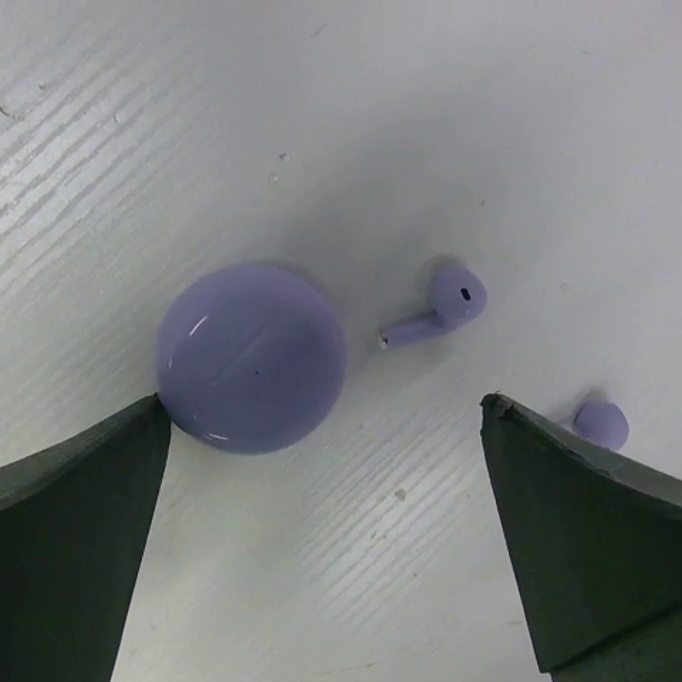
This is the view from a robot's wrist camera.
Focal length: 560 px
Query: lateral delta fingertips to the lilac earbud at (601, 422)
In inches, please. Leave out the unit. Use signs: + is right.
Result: +3.4
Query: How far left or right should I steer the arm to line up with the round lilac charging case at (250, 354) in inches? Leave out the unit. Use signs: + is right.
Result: -0.7
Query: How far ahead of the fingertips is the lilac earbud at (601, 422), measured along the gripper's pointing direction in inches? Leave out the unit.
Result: 0.3
